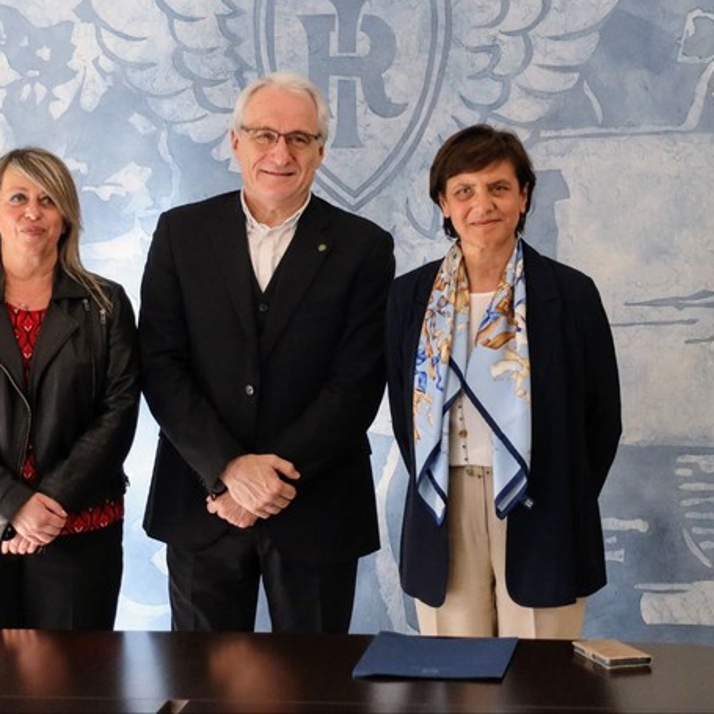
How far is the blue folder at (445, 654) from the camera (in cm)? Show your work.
Edges: (361, 655), (511, 658)
True span ≈ 25.5 cm
Apparent span = sqrt((511 - 361)^2 + (658 - 655)^2) = 150 px
Focal length ≈ 1350 px
Distance = focal length * true span / apparent span = 1350 * 25.5 / 150 = 229.5 cm
